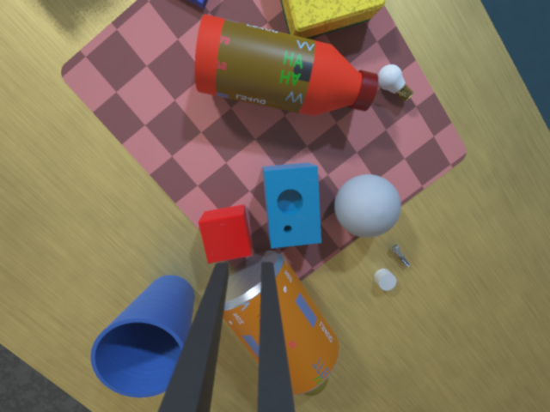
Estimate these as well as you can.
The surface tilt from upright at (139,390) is 9°.
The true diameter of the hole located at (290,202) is 1 in.
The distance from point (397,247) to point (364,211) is 3 in.
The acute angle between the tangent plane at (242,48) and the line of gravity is 81°.
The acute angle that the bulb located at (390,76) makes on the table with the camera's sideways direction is 40°.
